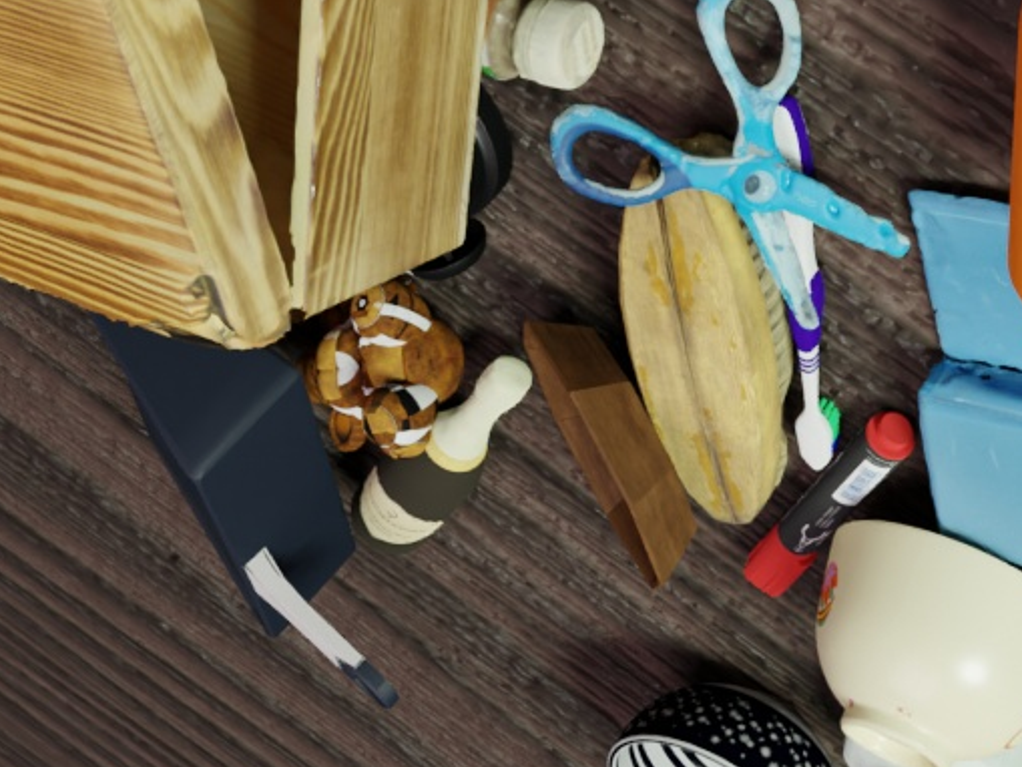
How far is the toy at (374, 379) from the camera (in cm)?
86.1
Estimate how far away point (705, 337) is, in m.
0.717
